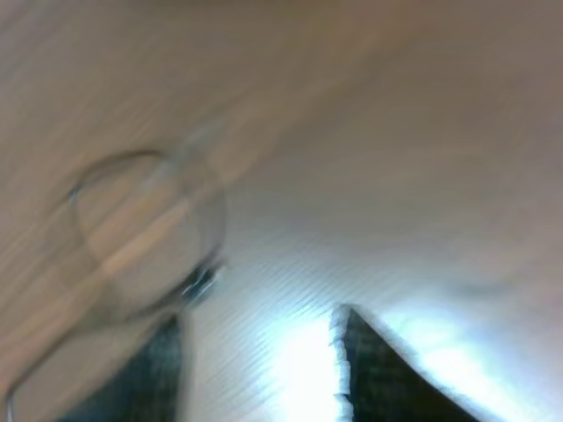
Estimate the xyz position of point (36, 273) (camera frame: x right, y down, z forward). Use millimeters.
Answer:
(-224, 57, 331)

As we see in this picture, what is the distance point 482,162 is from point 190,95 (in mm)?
236

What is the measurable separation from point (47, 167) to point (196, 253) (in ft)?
0.495

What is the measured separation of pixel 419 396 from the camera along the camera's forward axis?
58mm

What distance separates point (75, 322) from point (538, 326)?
1.305ft

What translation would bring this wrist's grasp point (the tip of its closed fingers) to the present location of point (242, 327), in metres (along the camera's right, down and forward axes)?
(-0.027, 0.068, 0.237)

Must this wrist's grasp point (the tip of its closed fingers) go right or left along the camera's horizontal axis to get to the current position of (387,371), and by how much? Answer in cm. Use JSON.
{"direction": "right", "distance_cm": 2.5}

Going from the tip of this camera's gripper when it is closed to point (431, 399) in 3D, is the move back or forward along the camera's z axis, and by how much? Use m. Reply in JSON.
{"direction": "back", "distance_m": 0.032}

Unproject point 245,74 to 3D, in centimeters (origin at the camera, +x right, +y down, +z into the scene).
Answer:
(-2.9, -10.9, 30.1)

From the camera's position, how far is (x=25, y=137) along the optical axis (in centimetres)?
31.3

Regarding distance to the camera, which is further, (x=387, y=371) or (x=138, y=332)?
(x=138, y=332)

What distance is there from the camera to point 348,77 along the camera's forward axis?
11.77 inches

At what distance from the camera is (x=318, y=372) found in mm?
335

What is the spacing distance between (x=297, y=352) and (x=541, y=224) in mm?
221

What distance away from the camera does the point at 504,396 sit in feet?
1.091

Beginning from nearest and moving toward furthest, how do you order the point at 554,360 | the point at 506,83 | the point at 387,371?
the point at 387,371
the point at 506,83
the point at 554,360

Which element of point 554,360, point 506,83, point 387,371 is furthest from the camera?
point 554,360

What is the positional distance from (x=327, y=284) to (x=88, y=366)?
23.5 cm

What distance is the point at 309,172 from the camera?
0.311 m

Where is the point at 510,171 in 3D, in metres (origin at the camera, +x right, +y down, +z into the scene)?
(0.176, -0.030, 0.306)

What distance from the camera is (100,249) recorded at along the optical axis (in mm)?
325

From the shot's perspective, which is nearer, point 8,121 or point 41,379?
point 8,121

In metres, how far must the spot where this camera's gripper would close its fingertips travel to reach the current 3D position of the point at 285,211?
0.224

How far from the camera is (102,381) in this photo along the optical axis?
1.129 ft

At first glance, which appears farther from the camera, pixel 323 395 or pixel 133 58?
pixel 323 395

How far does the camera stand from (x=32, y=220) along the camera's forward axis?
12.73 inches

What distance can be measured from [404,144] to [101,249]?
269 mm
